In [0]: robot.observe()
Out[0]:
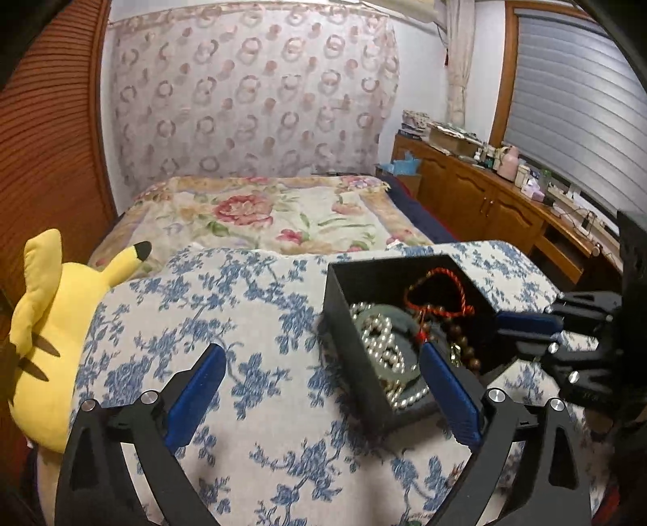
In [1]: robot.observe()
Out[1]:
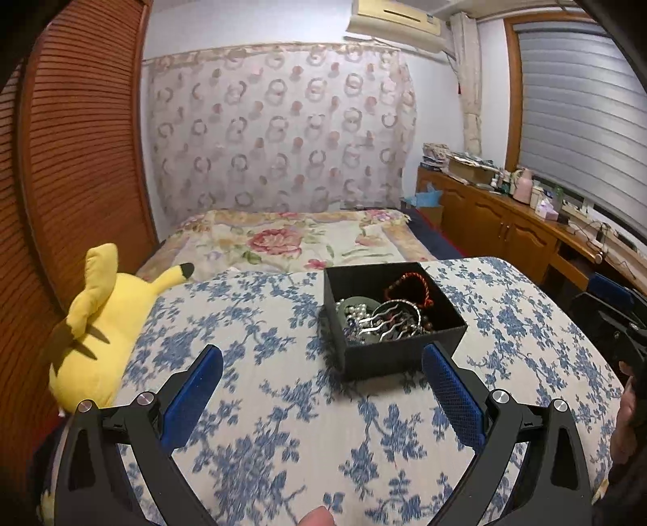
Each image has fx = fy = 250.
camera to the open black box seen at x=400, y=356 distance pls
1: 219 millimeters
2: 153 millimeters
1
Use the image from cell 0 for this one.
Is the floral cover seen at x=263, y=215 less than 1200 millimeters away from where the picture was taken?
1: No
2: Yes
2
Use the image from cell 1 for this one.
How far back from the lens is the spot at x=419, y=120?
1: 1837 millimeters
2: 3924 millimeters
1
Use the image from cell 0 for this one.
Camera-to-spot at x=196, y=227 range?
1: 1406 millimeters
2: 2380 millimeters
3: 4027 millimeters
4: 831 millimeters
4
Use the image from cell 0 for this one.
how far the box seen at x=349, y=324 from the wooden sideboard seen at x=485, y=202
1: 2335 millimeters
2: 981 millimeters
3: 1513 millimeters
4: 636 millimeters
3
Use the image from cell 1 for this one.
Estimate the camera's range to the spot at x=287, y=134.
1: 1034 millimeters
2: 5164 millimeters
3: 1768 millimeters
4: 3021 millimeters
3
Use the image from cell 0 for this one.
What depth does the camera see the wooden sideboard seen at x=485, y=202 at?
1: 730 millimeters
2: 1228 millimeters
2
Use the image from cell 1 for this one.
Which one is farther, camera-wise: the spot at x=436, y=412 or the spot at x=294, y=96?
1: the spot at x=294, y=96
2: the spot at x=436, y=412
1
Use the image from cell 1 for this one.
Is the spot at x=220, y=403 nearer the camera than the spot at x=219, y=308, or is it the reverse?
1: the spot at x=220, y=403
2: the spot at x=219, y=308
1
